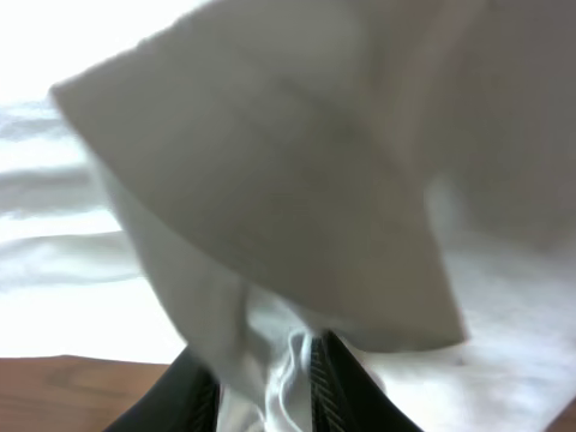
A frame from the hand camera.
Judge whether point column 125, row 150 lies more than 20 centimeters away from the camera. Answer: Nope.
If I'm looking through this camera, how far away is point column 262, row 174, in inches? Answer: 4.5 inches.
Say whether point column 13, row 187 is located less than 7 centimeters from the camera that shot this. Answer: Nope.
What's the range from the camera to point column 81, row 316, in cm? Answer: 15.9 centimeters.
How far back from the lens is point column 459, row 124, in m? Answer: 0.105 meters.
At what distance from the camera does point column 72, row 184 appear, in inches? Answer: 4.8 inches.
